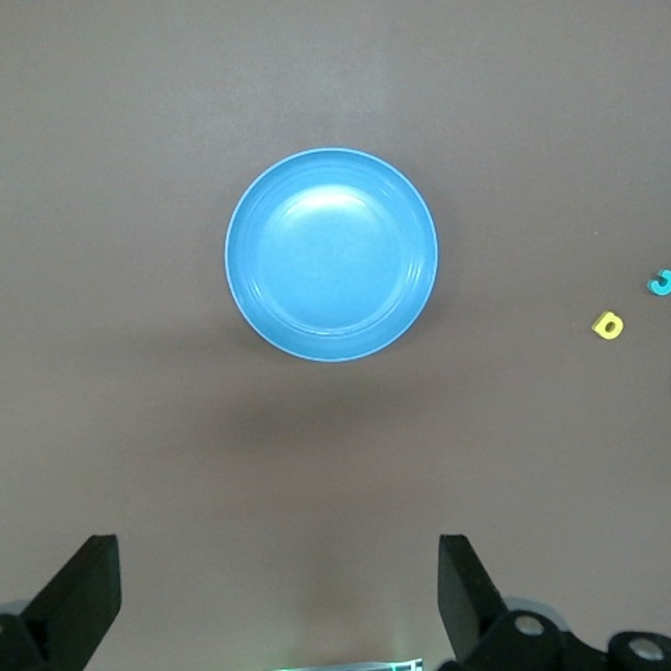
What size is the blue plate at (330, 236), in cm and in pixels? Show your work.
Physical span ≈ 19.6 cm
Opposite edges: (331, 148), (331, 361)
Span in the image = 361 − 148 = 213 px
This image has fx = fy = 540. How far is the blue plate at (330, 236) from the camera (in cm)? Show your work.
Depth = focal length × physical span ÷ span in the image = 540 × 19.6 ÷ 213 = 49.7 cm
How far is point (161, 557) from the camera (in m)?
0.602
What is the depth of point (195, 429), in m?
0.565
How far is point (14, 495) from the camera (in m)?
0.578
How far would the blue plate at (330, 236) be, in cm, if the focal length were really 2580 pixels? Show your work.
Depth = focal length × physical span ÷ span in the image = 2580 × 19.6 ÷ 213 = 237.4 cm
